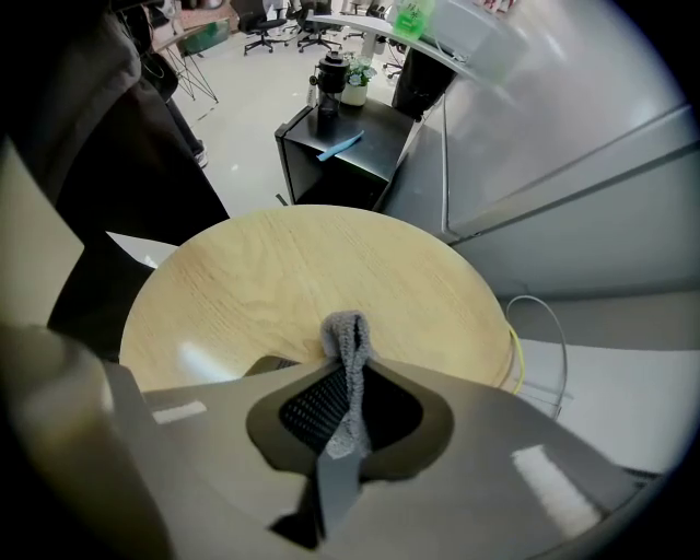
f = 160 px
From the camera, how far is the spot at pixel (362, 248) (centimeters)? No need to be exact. 15 centimetres.
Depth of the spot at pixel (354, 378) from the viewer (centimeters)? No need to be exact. 10 centimetres.
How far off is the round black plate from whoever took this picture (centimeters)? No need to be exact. No round black plate in view.
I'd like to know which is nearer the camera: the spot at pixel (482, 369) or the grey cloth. The grey cloth.
